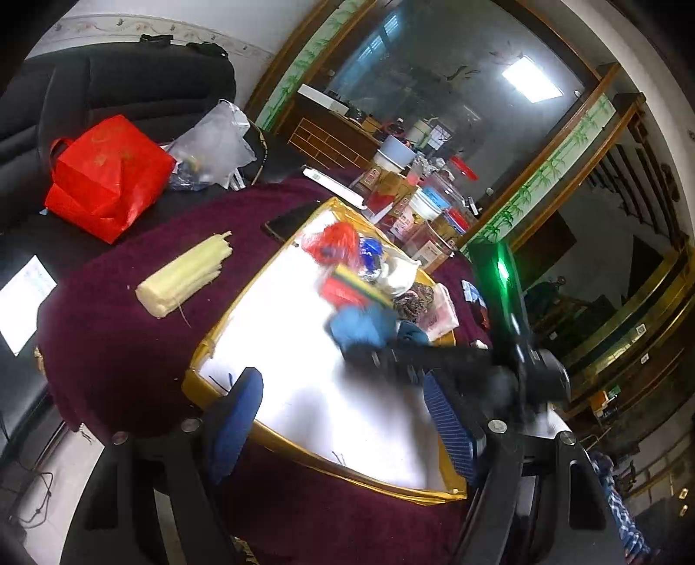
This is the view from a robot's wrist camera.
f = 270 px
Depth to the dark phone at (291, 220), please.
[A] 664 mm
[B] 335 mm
[B] 335 mm
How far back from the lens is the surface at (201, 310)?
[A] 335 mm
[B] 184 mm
[B] 184 mm
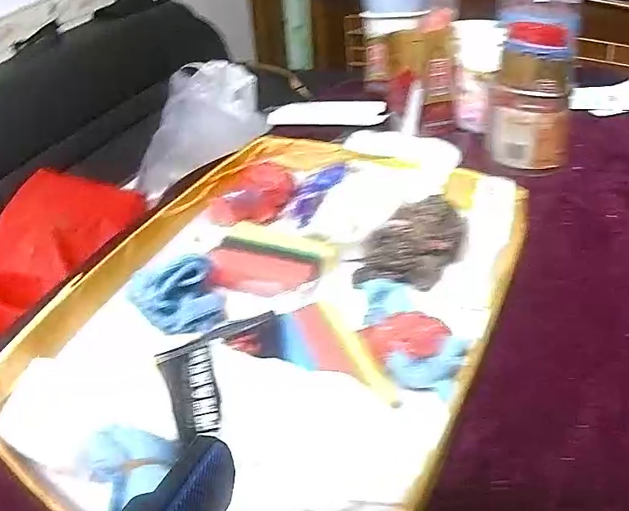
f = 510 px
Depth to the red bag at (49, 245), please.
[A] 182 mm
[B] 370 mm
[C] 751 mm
[C] 751 mm
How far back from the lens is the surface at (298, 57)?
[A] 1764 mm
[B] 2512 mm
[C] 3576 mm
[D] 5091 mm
[A] 1764 mm
